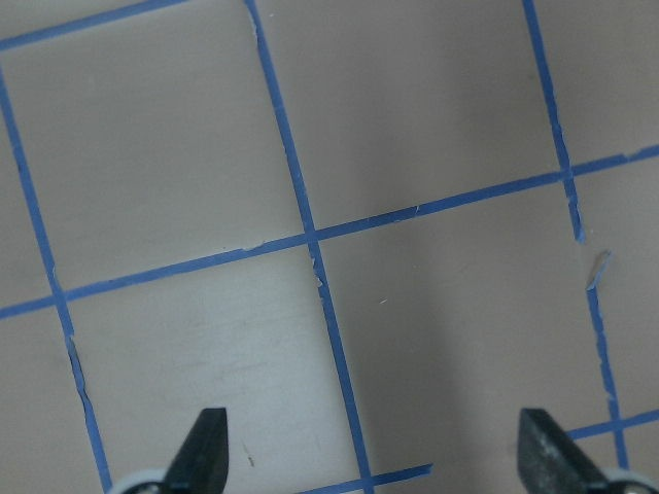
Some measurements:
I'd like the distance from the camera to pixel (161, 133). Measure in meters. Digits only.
0.446
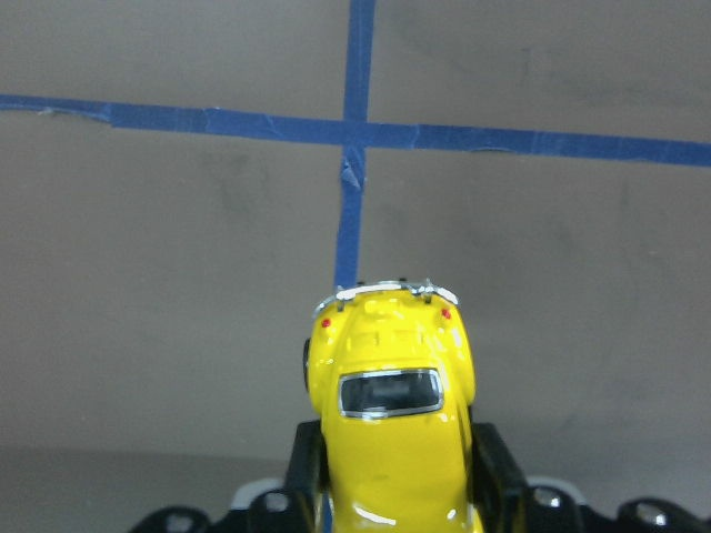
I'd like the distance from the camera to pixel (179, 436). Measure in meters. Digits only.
0.250
